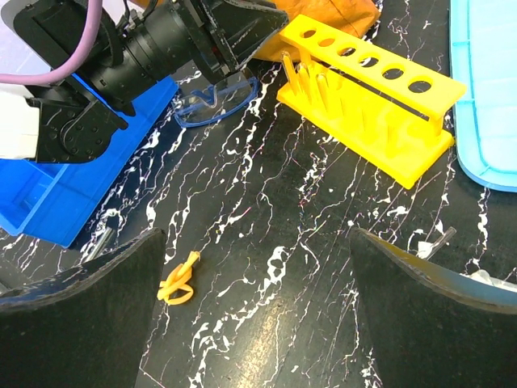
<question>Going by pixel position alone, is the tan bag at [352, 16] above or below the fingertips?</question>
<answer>above</answer>
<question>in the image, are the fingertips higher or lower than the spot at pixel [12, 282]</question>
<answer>higher</answer>
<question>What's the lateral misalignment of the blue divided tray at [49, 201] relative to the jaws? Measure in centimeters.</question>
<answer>30.3cm to the left</answer>
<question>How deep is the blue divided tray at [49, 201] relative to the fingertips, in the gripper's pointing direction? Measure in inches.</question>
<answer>8.1in</answer>
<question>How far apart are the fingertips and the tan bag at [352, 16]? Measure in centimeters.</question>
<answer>42.3cm</answer>
